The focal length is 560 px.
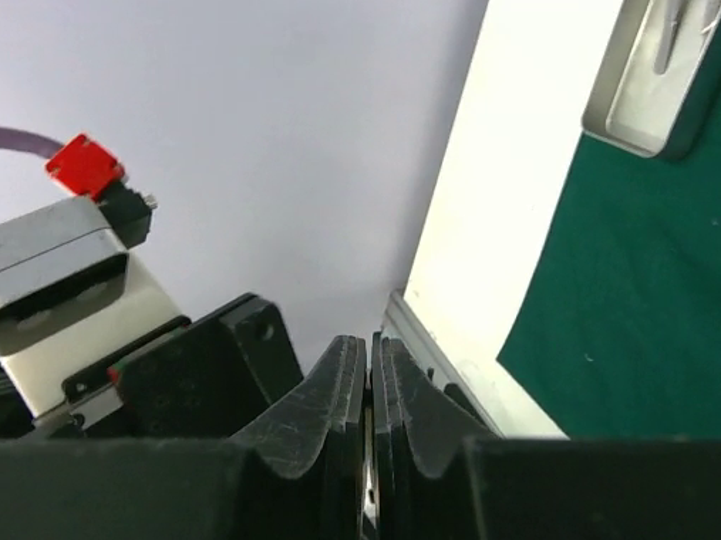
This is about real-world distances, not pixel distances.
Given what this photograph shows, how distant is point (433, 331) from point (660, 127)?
38.8cm

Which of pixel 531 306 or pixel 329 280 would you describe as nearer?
pixel 531 306

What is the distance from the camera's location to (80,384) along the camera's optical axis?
0.186 metres

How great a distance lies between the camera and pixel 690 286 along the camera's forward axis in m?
0.393

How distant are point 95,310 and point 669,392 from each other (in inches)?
15.46

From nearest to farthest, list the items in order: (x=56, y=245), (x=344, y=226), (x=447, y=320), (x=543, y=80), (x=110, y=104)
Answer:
(x=56, y=245) → (x=543, y=80) → (x=110, y=104) → (x=447, y=320) → (x=344, y=226)

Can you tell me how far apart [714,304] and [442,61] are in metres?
0.436

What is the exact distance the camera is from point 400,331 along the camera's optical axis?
81.1 centimetres

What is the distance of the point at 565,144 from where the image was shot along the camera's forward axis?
0.512 metres

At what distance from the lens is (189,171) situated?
648 mm

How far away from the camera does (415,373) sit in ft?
0.363

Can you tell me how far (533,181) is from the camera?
0.551 m

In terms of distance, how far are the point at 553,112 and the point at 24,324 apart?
1.594ft

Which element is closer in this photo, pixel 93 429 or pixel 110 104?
pixel 93 429

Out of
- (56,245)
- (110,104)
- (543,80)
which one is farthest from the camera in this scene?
(110,104)

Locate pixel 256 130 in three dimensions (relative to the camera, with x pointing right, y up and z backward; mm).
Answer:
(-120, 162, -649)

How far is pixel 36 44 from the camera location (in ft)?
1.743

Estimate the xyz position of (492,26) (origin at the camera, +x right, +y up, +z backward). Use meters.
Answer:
(0.147, 0.271, -0.617)

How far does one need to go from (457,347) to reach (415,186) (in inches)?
9.05

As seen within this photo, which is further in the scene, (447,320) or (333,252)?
(333,252)

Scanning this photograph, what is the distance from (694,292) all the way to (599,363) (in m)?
0.108

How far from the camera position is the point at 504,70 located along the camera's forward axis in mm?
599

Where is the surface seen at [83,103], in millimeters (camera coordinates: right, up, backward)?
(-282, 170, -572)
